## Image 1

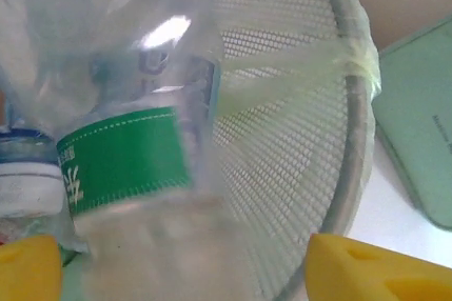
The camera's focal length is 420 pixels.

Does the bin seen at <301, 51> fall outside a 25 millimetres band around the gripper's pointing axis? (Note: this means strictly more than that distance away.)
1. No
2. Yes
2
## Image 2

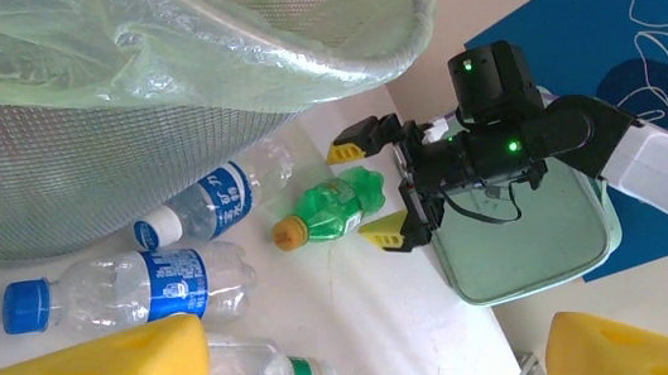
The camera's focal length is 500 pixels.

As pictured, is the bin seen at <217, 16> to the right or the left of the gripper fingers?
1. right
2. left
2
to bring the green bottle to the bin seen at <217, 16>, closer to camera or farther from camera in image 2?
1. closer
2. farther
1
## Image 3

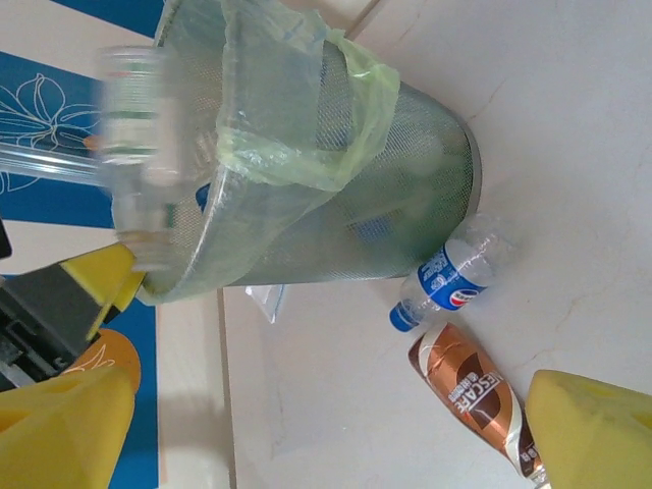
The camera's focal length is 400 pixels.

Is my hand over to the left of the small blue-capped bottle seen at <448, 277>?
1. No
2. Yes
2
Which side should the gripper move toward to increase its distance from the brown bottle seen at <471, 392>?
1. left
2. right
1
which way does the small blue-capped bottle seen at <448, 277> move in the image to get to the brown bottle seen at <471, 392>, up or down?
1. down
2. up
1
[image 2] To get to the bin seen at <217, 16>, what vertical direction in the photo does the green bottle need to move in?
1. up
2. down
1
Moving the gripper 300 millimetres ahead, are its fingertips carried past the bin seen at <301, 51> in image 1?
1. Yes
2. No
1
